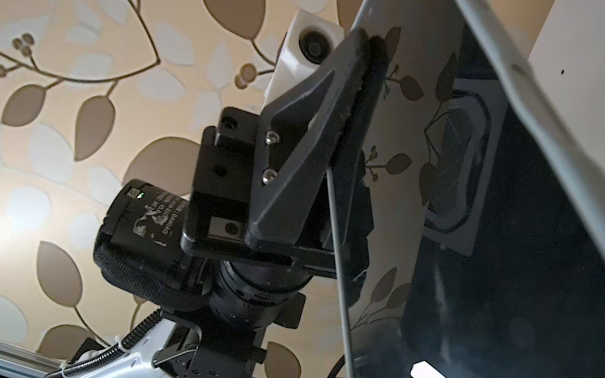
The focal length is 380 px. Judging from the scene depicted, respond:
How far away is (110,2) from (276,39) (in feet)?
0.838

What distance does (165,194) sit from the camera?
0.261 m

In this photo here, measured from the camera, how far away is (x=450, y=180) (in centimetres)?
7.6

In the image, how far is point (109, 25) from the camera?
663 mm

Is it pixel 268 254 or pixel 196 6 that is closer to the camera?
pixel 268 254

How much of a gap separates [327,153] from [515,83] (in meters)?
0.086

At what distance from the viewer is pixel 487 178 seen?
6.5 centimetres

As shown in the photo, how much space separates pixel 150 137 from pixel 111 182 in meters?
0.099

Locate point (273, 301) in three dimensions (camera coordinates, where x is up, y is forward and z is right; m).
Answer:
(-0.065, 0.229, -0.016)

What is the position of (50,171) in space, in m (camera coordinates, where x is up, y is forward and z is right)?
(0.022, 0.690, -0.407)

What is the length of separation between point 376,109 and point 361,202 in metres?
0.030

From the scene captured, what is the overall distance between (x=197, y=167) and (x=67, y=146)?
1.972ft

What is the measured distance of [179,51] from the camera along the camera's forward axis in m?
0.667

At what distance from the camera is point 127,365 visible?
1.022ft

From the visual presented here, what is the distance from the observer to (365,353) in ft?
0.299

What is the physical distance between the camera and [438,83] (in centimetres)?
8.9

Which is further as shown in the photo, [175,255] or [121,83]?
[121,83]

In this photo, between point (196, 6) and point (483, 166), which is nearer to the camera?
point (483, 166)

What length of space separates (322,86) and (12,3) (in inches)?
27.57

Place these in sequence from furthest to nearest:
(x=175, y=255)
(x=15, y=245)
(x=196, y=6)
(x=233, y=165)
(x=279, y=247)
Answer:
1. (x=15, y=245)
2. (x=196, y=6)
3. (x=175, y=255)
4. (x=233, y=165)
5. (x=279, y=247)

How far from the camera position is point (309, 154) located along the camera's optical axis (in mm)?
146

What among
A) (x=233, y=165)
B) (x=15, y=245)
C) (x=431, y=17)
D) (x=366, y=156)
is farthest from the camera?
(x=15, y=245)

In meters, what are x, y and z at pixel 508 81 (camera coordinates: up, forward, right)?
(0.017, 0.065, 0.036)
